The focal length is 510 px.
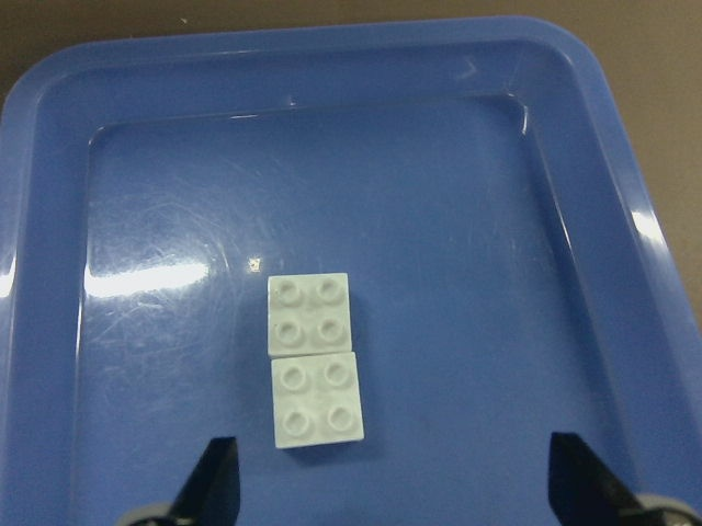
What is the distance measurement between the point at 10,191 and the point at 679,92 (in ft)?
1.057

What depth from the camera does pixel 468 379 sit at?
21.0 cm

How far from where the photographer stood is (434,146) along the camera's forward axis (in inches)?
9.82

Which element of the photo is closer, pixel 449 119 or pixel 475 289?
pixel 475 289

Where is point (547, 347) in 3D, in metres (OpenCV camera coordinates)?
(0.082, 0.036, 0.216)

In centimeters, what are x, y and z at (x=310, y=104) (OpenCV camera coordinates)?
(-2.1, -7.9, 25.4)

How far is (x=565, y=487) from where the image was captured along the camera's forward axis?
5.30 inches

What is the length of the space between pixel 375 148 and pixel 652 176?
0.448 ft

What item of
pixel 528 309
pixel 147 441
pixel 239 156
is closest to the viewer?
pixel 147 441

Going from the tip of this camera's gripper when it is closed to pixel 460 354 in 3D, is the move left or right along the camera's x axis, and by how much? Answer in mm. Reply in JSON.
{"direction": "right", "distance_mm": 33}

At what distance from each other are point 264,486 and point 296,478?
12 millimetres

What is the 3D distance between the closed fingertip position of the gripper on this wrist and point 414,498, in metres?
0.048

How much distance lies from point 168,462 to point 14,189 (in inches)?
4.87

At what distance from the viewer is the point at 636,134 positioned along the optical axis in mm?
259

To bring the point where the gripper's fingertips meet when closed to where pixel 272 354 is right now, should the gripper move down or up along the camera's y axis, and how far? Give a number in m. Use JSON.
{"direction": "up", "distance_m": 0.024}

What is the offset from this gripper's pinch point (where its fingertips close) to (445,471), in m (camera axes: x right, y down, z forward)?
(0.024, 0.023, 0.038)

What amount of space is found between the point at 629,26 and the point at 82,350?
1.058ft

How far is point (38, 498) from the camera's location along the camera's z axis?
183 mm

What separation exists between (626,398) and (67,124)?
27.1 cm

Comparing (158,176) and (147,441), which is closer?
(147,441)

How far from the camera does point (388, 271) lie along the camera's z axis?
0.741 ft

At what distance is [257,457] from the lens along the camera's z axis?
0.197 metres

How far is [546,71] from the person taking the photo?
0.790 ft

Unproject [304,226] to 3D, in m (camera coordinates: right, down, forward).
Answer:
(-0.022, -0.017, 0.232)

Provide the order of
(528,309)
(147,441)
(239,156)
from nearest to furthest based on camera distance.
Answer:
(147,441) < (528,309) < (239,156)

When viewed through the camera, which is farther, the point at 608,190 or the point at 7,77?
the point at 7,77

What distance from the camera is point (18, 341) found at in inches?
7.46
